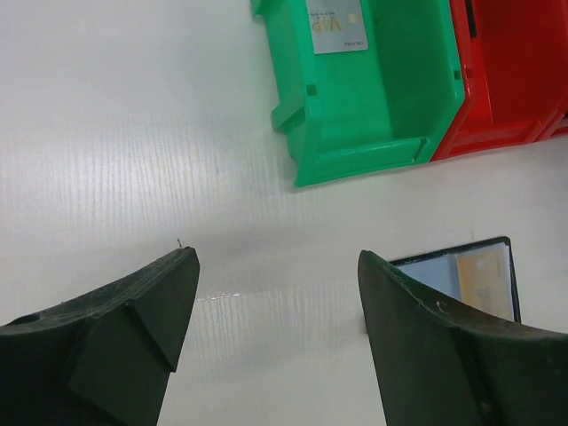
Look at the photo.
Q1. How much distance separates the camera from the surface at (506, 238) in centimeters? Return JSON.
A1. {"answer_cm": 35.5}

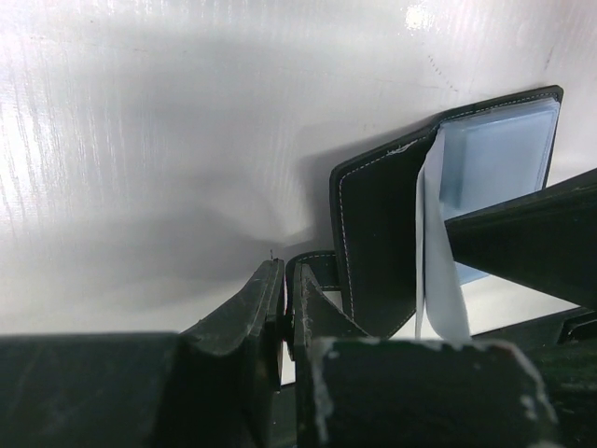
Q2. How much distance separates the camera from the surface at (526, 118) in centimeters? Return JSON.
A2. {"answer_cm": 17.8}

